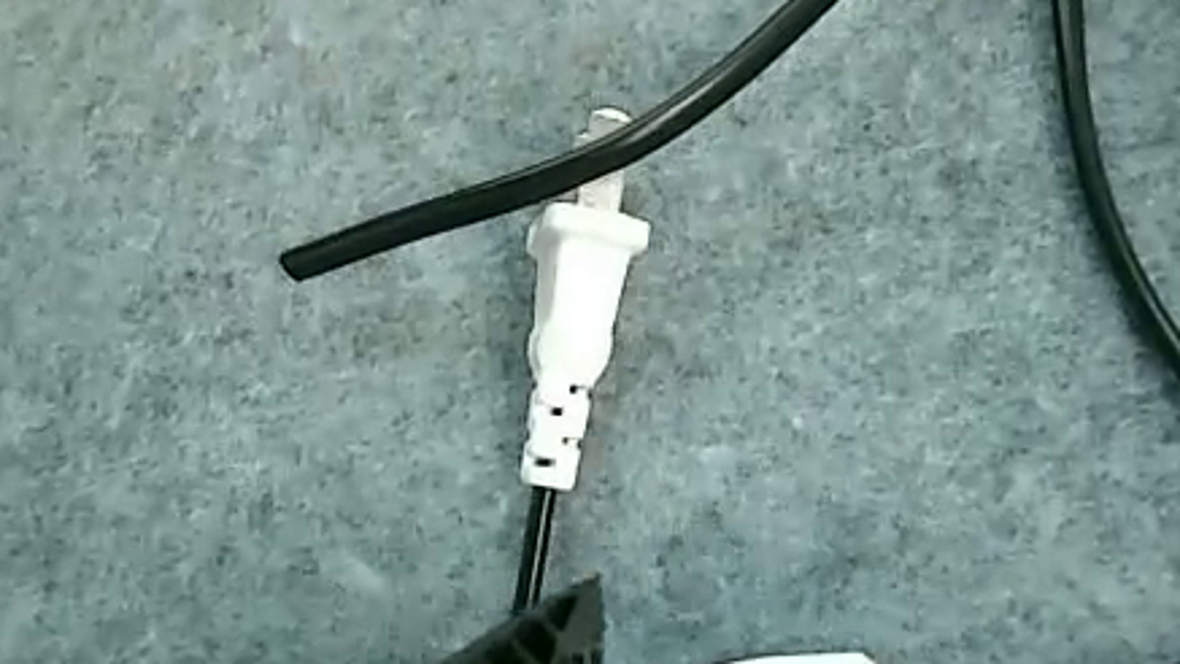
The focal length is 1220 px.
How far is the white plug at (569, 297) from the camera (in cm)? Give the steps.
Physical size: about 4.1 cm
Edge pixels: (521, 461), (605, 180)
Apparent size = sqrt((605 - 521)^2 + (461 - 180)^2) = 293 px
Distance from the camera = focal length * physical size / apparent size = 1220 * 4.1 / 293 = 17.1 cm
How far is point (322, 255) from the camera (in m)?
0.186
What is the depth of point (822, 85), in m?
0.185
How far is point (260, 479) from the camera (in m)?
0.186
